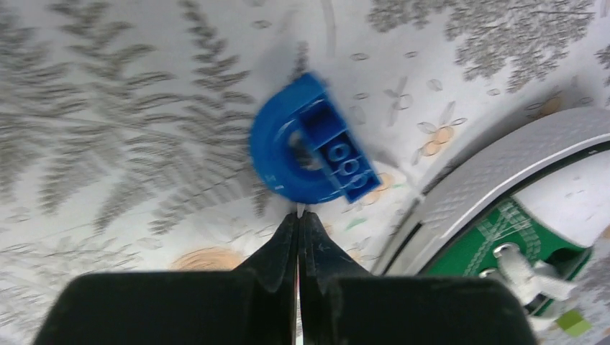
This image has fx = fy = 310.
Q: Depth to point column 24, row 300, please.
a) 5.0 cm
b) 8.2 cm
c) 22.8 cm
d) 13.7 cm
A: d)
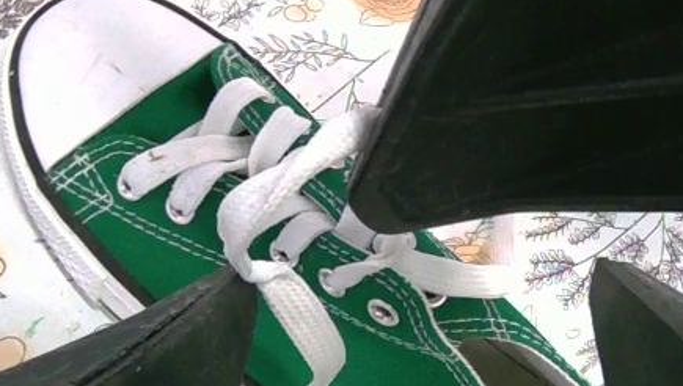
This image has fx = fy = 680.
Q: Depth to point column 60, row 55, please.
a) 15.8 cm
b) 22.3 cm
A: b)
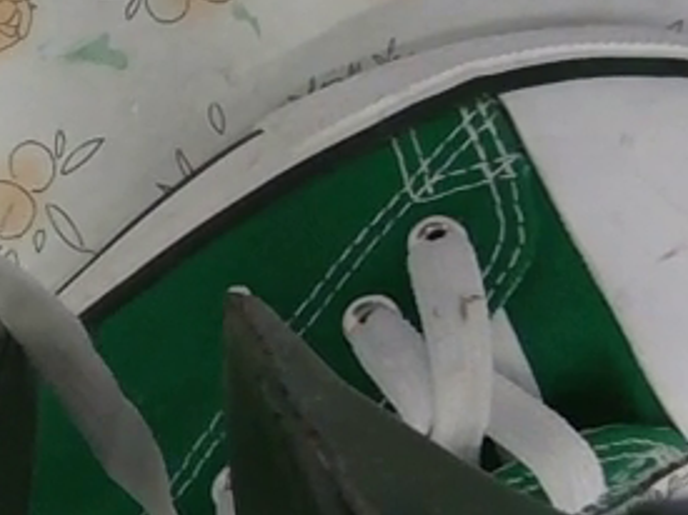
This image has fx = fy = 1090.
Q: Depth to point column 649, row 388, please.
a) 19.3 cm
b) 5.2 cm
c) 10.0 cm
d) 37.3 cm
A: a)
